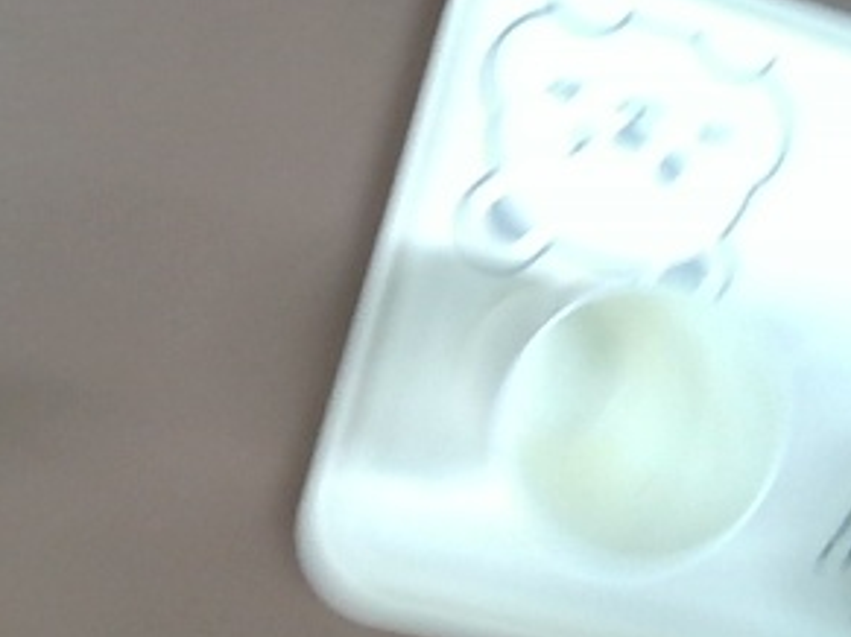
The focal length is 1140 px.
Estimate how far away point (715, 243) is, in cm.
36.2
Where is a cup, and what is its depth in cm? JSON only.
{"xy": [638, 416], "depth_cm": 36.5}
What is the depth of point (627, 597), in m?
0.37
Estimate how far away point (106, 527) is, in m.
0.36
